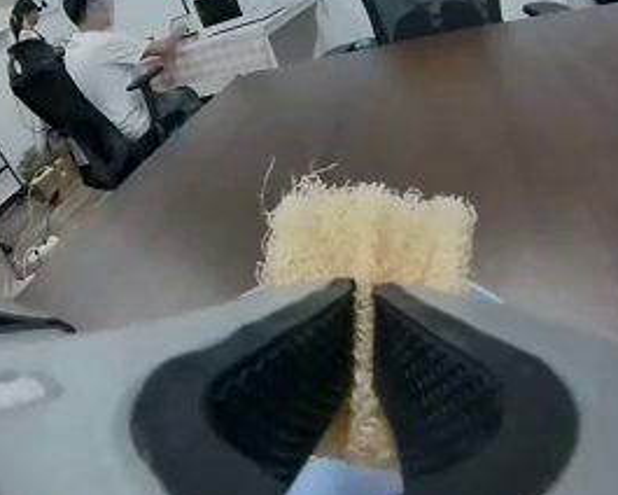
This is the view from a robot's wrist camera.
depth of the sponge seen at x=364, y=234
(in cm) 12.7 centimetres.
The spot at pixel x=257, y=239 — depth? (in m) Approximately 0.380 metres.
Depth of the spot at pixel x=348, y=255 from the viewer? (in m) The depth is 0.129 metres.
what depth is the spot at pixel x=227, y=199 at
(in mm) The spot at pixel x=227, y=199 sits about 453 millimetres away.
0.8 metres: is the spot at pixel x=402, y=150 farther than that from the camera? No.
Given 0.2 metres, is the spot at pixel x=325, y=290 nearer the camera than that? Yes.
